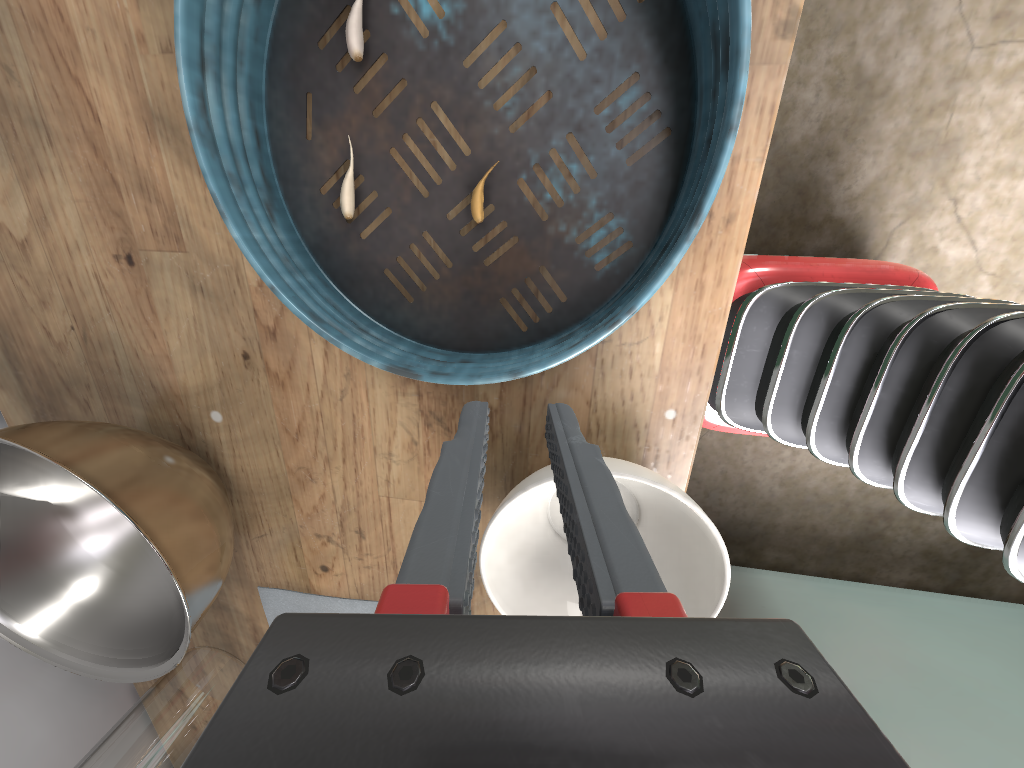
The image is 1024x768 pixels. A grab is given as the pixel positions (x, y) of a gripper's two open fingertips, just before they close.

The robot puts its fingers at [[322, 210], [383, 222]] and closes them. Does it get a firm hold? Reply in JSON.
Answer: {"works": true}

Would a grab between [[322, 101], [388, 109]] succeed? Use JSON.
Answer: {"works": false, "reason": "misses"}

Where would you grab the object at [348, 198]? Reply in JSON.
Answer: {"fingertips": [[334, 190], [371, 189]]}

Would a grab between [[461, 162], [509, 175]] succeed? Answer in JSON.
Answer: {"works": false, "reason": "slips"}

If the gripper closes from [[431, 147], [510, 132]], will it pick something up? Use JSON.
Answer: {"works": false, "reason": "misses"}

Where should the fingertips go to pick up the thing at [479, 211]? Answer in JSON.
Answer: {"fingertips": [[443, 210], [518, 196]]}

